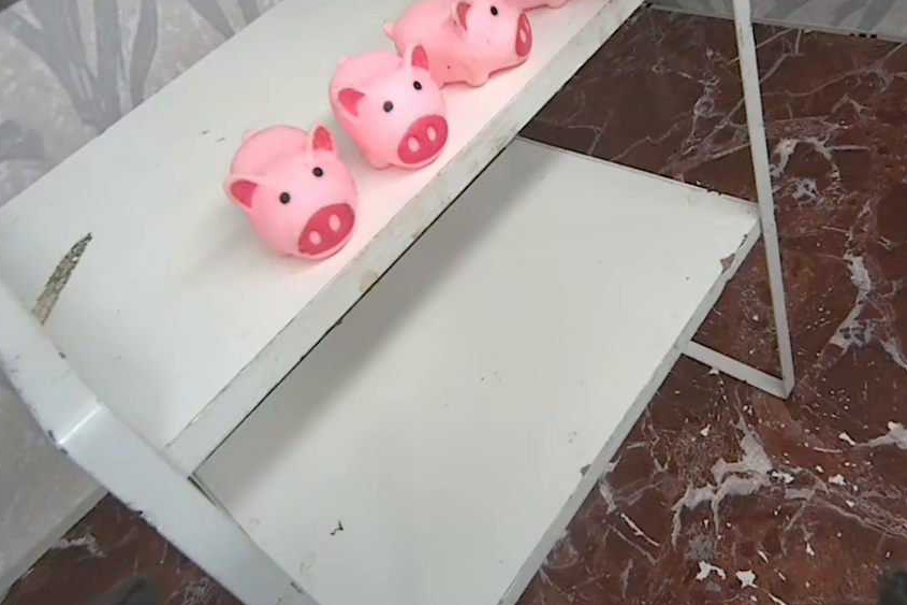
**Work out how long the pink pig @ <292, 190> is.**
I'd put the pink pig @ <292, 190> at 4.2 cm.

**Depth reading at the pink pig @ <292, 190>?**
Close to 19.8 cm.

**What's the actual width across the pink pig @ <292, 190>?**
My estimate is 2.9 cm.

